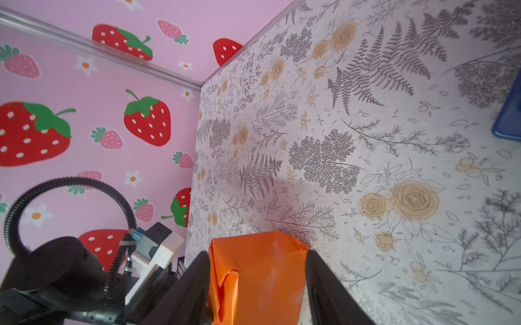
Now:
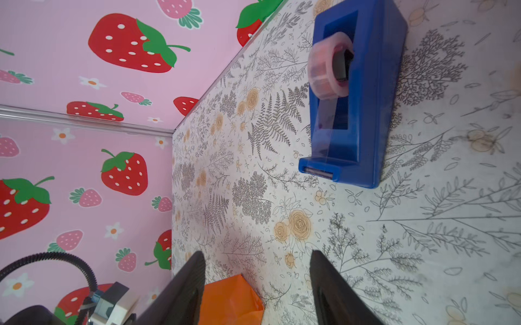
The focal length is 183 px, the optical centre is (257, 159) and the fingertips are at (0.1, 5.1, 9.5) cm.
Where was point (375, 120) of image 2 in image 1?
out of view
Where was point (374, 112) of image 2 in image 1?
out of view
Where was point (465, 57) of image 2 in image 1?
out of view
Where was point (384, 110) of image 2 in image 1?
out of view
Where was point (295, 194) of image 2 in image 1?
[412, 161]
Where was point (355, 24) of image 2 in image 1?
out of view
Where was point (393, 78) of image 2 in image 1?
out of view
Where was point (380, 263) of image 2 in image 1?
out of view
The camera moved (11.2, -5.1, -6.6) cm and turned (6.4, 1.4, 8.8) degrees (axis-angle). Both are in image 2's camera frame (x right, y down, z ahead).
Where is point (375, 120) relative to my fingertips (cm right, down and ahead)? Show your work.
In image 1: out of view, so can't triangulate
Depth by eye ≈ 16.1 cm
Right of the camera ≈ 10.4 cm
Down from the camera ≈ -3.2 cm
From the fingertips = (right, down, depth) − fingertips = (10.4, -3.2, 16.1) − (0.1, 5.1, 9.5) = (10.3, -8.3, 6.6) cm
Between the fingers? no
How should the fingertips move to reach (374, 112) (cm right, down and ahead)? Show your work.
In image 1: out of view, so can't triangulate
Depth by eye ≈ 15.8 cm
Right of the camera ≈ 10.1 cm
Down from the camera ≈ -3.8 cm
From the fingertips = (right, down, depth) − fingertips = (10.1, -3.8, 15.8) − (0.1, 5.1, 9.5) = (10.0, -8.9, 6.3) cm
Between the fingers? no
